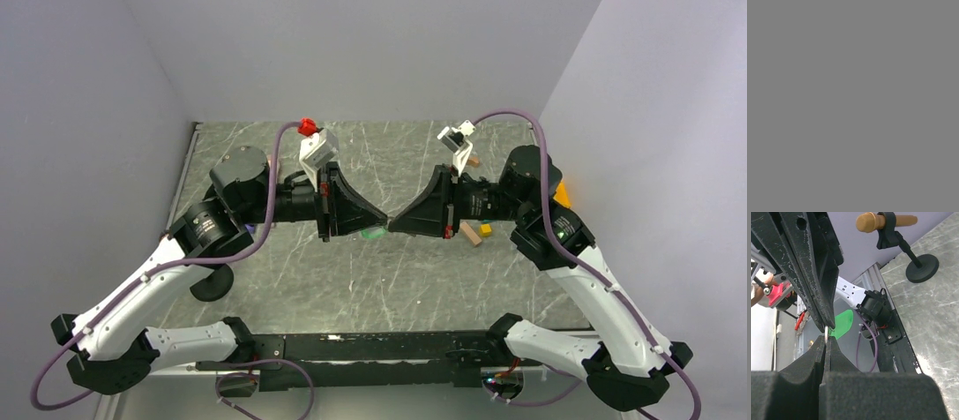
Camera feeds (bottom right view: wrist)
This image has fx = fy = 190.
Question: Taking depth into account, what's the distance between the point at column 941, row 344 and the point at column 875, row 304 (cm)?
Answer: 20.5 cm

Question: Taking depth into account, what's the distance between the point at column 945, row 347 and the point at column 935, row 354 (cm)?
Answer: 3.0 cm

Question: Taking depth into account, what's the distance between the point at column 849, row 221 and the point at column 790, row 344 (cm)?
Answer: 219.6 cm

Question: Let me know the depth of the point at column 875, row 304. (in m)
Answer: 0.569 m

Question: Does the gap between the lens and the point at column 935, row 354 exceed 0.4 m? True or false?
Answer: true

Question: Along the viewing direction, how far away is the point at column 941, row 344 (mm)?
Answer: 528 mm

